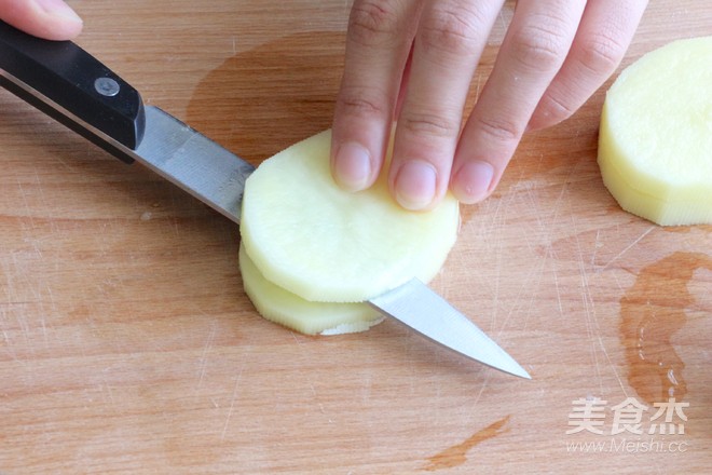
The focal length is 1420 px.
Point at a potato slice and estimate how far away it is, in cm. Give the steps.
Location: (338, 230)
Opposite edges: (243, 204), (443, 260)
Size in the image = √((443 - 243)² + (260 - 204)²) = 208 px
Actual size ≈ 5.6 cm
Distance from the camera = focal length × actual size / size in the image = 1420 × 5.6 / 208 = 38.2 cm
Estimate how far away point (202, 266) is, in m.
0.39
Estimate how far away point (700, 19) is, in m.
0.45
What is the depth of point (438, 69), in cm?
37.9
